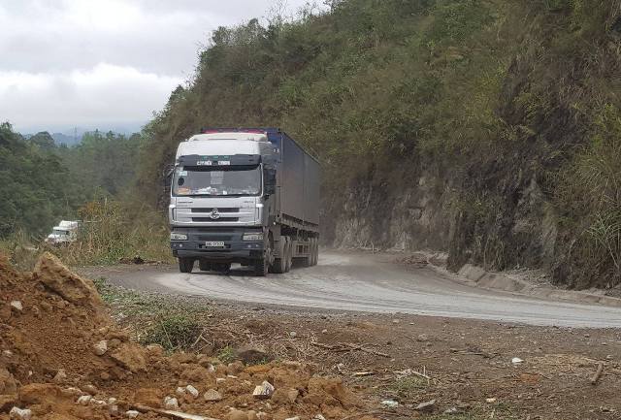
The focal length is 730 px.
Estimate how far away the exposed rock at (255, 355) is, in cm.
731.6
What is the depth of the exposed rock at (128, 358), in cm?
605.5
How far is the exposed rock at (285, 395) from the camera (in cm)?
559.0
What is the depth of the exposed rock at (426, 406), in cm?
584.4
